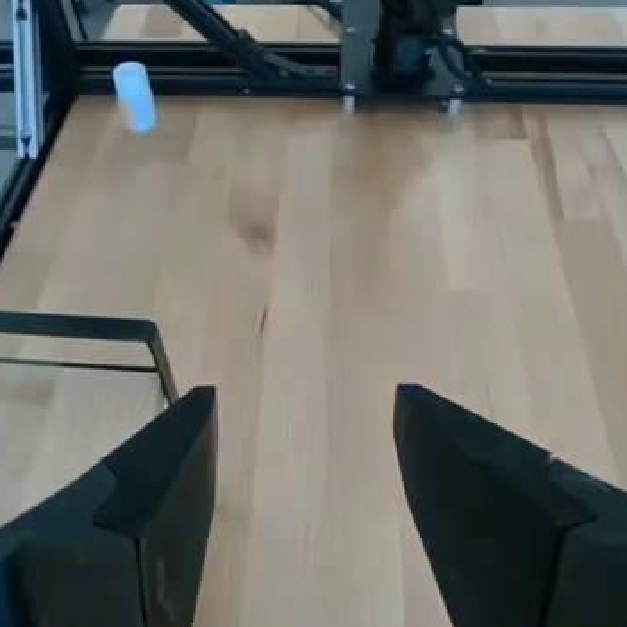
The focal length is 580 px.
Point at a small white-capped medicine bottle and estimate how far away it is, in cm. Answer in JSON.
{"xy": [131, 75], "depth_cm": 55.2}
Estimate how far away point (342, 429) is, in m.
0.400
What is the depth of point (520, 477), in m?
0.070
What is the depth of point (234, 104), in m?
0.618
